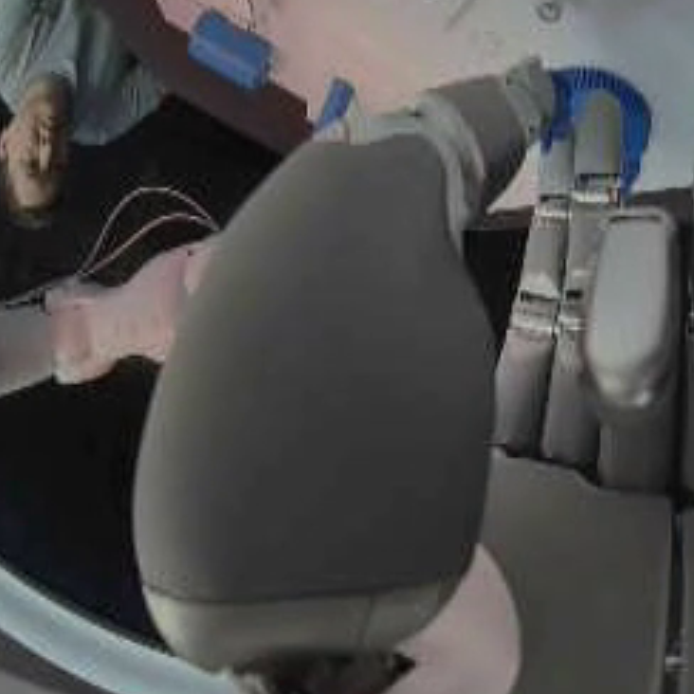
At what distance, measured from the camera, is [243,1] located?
18.2 cm

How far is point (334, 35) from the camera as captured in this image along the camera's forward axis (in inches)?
8.14

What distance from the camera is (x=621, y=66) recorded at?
0.108 meters

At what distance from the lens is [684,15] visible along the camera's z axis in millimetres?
71

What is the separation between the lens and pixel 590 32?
0.339 ft

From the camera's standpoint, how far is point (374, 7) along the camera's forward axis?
6.35 inches

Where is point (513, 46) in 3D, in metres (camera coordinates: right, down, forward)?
(0.070, -0.106, 0.136)

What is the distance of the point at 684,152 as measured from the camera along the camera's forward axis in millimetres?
127

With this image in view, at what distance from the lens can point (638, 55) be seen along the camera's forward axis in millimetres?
98

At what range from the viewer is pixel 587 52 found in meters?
0.114

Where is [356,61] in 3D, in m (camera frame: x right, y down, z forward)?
(0.000, -0.145, 0.222)

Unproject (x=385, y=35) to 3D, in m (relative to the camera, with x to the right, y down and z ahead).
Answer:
(0.014, -0.133, 0.180)
